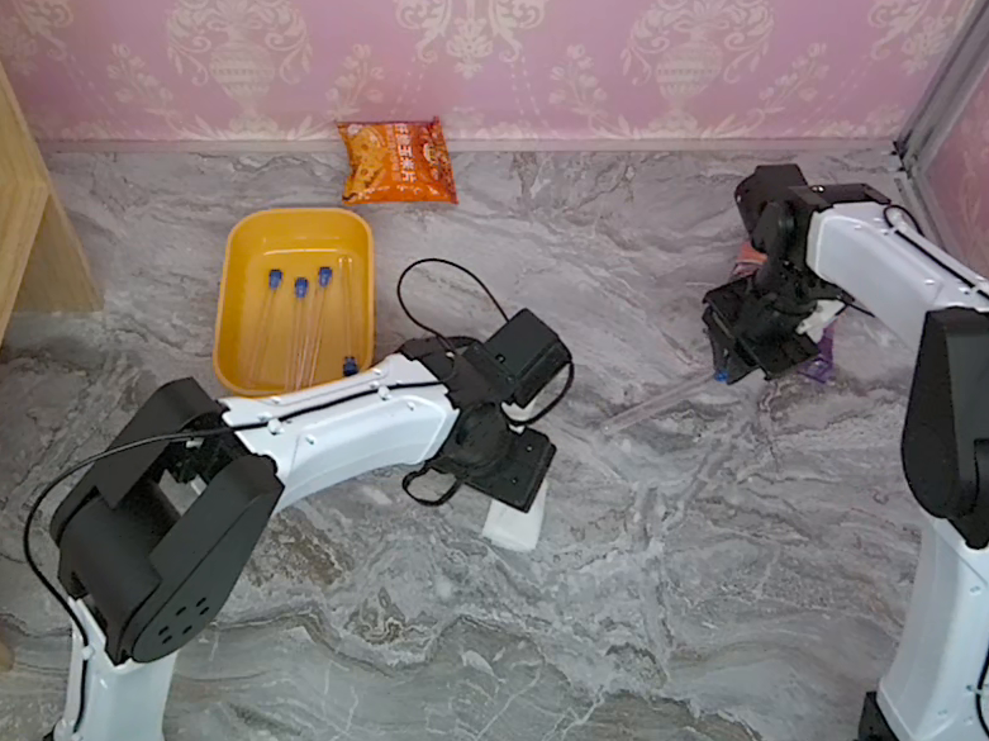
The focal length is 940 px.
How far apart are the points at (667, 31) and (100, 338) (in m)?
0.748
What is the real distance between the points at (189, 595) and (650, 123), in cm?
93.3
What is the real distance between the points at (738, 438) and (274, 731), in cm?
52.7
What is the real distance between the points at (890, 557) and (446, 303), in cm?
50.9
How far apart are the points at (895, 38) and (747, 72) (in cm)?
17.4
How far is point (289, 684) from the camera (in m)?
0.823
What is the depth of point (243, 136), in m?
1.256
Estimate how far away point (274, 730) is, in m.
0.800
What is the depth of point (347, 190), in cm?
114.4
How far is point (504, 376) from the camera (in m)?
0.726
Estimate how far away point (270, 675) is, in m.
0.825
